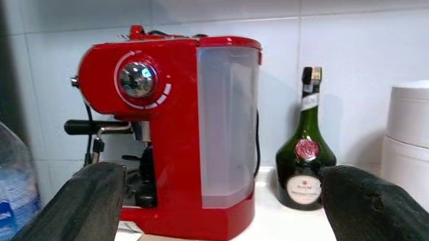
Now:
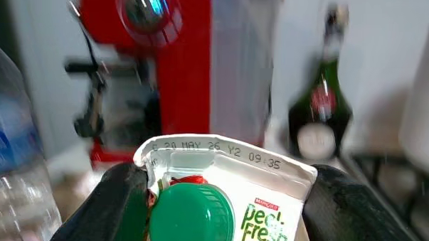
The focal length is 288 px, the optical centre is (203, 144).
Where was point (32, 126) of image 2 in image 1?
[36, 195]
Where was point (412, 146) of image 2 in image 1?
hidden
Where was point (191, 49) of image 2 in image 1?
[181, 113]
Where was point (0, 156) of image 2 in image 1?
[6, 227]
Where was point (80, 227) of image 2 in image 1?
on the gripper
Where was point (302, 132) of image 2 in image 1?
[290, 180]
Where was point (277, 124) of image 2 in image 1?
[267, 171]
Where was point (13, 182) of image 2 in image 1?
out of view
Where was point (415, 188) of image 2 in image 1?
hidden
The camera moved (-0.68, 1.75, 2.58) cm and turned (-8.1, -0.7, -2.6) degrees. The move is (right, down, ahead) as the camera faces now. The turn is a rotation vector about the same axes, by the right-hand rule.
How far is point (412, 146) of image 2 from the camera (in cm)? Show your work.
Match in image 1: hidden, so can't triangulate
Estimated depth ~ 37.2 cm
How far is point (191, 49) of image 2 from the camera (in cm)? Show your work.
Match in image 1: (181, 113)
Lens distortion: small
Without the rotation = (181, 113) rotated by (8.1, 0.7, 2.6) degrees = (186, 70)
Parallax in y = 70 - 49 = 21 px
Pixels from centre = 70 - 144 = -74 px
Depth = (focal length * move down - pixels from centre * move ahead) / parallax = (288 * 1.75 - (-74) * 2.58) / 21 = (504 - (-190.92)) / 21 = 694.92 / 21 = 33.1 cm
